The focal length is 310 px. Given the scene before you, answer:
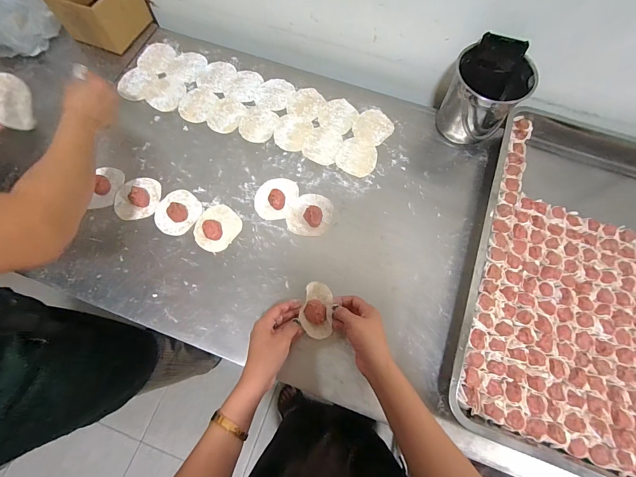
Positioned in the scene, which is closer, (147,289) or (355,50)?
(147,289)

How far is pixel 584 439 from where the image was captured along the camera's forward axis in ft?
1.409

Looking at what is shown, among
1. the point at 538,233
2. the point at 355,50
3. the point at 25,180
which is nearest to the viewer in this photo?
the point at 25,180

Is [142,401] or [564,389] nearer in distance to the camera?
[564,389]

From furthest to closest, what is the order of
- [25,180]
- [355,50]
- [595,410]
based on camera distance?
[355,50] > [595,410] > [25,180]

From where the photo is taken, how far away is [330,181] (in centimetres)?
59.5

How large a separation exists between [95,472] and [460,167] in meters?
1.539

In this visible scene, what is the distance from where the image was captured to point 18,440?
0.464 metres

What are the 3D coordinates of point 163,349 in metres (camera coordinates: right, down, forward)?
(-0.404, 0.291, 0.800)

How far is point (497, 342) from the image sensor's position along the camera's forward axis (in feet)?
1.537

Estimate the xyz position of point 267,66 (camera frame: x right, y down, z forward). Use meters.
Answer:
(-0.114, -0.392, 0.698)

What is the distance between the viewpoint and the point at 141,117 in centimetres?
63.0

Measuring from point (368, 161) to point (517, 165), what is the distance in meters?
0.279

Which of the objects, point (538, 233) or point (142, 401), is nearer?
point (538, 233)

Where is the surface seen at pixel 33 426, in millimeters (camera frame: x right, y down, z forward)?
(-451, 298, 485)

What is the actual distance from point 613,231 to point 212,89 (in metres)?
0.813

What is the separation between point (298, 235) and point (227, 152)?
0.759ft

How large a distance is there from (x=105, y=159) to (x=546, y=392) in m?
0.853

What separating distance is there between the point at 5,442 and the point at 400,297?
2.066ft

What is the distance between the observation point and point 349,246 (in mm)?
548

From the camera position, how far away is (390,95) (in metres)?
0.686

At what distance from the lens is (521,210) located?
54.4 centimetres

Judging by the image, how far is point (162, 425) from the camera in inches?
45.20
